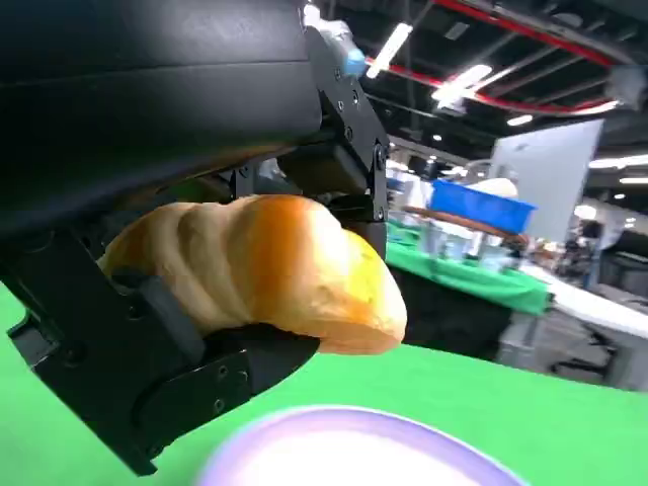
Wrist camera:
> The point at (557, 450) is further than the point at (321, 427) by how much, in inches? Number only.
3
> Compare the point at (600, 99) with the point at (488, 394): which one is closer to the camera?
point at (488, 394)
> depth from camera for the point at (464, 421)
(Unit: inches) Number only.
14
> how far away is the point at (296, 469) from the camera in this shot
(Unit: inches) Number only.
9
